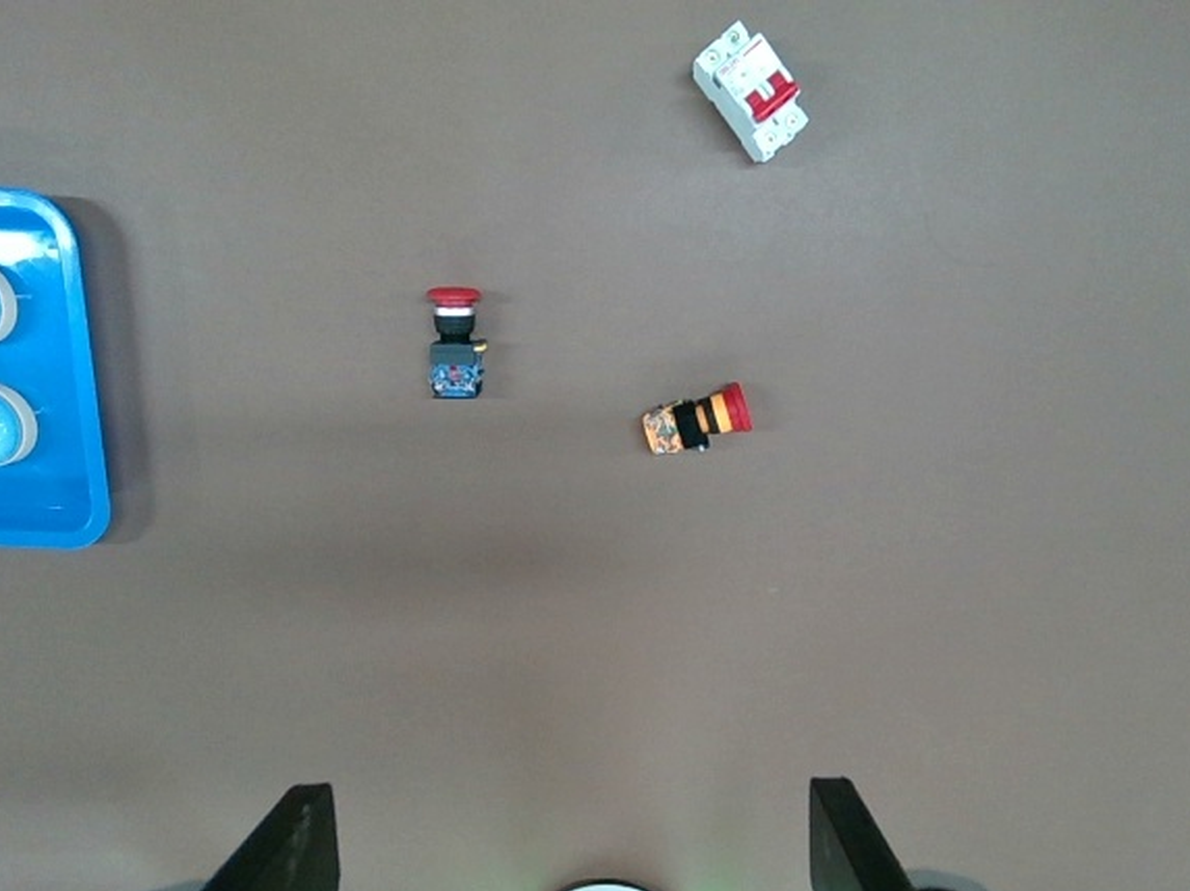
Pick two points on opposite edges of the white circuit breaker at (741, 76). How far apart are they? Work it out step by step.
Real size ≈ 7.8 cm
Edges: (715, 40), (789, 140)
Apparent size = √((789 - 715)² + (140 - 40)²) = 124 px
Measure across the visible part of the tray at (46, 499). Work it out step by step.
Real size ≈ 26.1 cm
Edges: (33, 194), (33, 545)
Apparent size = 545 - 194 = 351 px
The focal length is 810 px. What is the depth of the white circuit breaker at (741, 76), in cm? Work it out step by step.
Depth = focal length × real size / apparent size = 810 × 7.8 / 124 = 51.0 cm
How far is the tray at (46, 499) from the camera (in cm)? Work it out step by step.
Depth = focal length × real size / apparent size = 810 × 26.1 / 351 = 60.2 cm
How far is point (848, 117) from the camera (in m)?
0.562
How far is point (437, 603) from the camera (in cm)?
66.0
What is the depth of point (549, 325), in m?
0.601
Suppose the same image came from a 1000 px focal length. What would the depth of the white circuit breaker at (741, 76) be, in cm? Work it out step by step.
Depth = focal length × real size / apparent size = 1000 × 7.8 / 124 = 62.9 cm
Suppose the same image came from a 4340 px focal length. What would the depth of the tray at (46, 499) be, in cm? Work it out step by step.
Depth = focal length × real size / apparent size = 4340 × 26.1 / 351 = 322.7 cm
